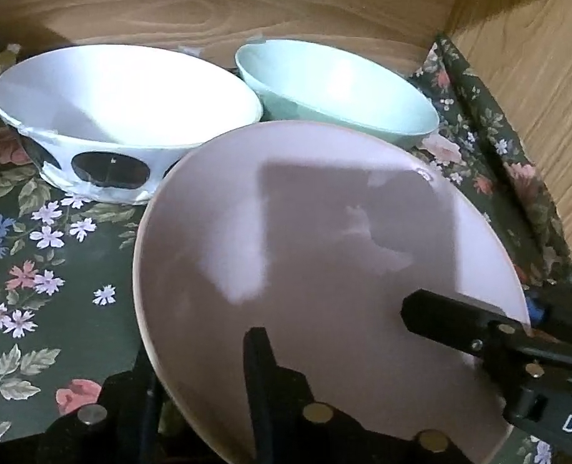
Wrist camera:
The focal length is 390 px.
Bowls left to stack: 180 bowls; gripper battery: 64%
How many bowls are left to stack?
There are 180 bowls left to stack.
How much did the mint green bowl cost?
I can't tell the mint green bowl's price from the photo.
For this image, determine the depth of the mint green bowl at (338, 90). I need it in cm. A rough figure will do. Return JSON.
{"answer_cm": 31}
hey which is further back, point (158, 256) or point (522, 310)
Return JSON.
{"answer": "point (522, 310)"}
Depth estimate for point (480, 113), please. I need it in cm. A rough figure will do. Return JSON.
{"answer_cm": 33}
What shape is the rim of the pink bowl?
Round, seen as an oval
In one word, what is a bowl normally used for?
Eating
